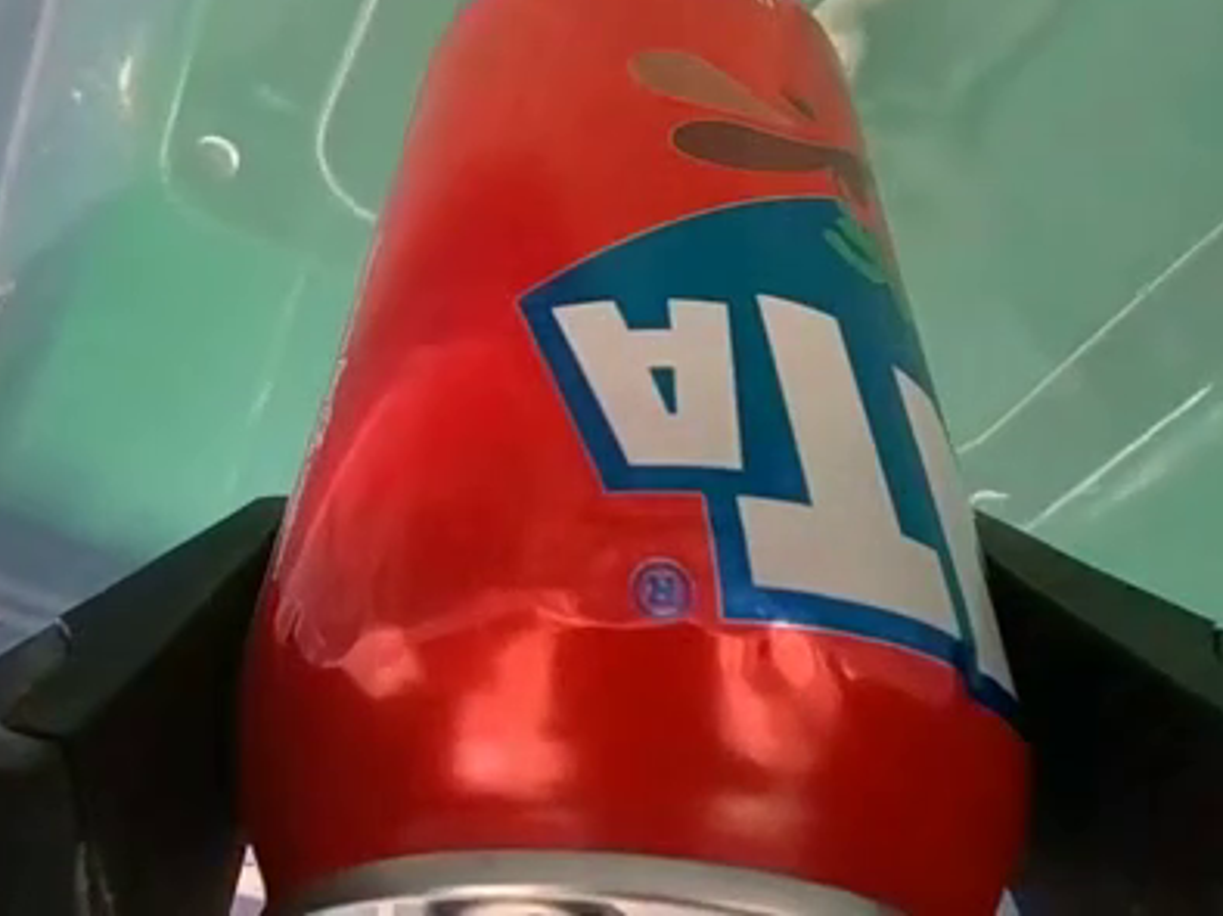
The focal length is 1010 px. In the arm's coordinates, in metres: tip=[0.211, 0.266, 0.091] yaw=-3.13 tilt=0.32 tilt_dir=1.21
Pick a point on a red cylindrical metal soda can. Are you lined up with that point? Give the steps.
Red cylindrical metal soda can: at (631, 687)
Going straight down, the gripper lands at: (628, 176)
Error right in the image ≈ 0.002 m
Error up in the image ≈ 0.028 m (measured in the arm's xy plane; from this camera angle, the point appears below the landing spot)
Image right, in the arm's axes = (cos(yaw), sin(yaw)) = (cos(-3.13), sin(-3.13)) = (-1.000, -0.012)
Image up, in the arm's axes = (-sin(yaw), cos(yaw)) = (0.012, -1.000)
Move = error right × image right + error up × image up = 0.002 × (-1.000, -0.012) + 0.028 × (0.012, -1.000) = (-0.002, -0.028) m
New position = tip + move = (0.211, 0.266) + (-0.002, -0.028) = (0.209, 0.238) m
Distance to move = √((-0.002)² + (-0.028)²) = 0.028 m
Lined up (within 0.02 m)? 0.028 ≥ 0.02, so no
